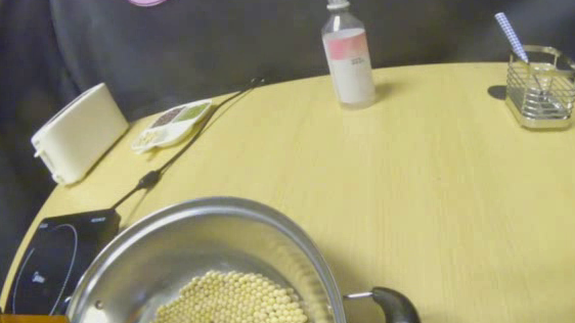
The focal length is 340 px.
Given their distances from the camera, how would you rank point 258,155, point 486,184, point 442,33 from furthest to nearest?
point 442,33 → point 258,155 → point 486,184

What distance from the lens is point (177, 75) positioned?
0.765 meters

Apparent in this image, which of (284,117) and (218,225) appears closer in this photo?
(218,225)

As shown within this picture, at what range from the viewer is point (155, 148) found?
24.91 inches

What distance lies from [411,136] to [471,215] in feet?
0.531

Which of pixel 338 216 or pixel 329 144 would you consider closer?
pixel 338 216

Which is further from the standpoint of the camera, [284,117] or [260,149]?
[284,117]

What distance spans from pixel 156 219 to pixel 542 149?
0.432 m

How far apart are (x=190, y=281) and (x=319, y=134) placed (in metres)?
0.279

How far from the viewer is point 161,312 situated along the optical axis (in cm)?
29.6

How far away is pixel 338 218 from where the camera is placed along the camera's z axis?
321 millimetres

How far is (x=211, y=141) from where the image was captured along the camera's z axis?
1.855ft

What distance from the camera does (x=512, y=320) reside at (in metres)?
0.169

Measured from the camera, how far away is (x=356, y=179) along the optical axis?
0.361 meters

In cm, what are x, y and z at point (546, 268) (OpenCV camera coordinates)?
(20.4, 9.4, 18.9)

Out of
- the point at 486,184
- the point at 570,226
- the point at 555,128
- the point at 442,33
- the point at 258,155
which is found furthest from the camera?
the point at 442,33

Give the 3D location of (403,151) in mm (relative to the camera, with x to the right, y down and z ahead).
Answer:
(137, -15, 376)

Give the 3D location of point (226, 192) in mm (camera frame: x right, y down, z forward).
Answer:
(-81, 42, 426)

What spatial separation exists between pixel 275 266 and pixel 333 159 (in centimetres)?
18.6

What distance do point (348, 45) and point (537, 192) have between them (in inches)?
12.97

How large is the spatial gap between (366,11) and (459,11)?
0.555 ft

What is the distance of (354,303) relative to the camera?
0.778 ft

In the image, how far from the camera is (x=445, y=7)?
0.494m
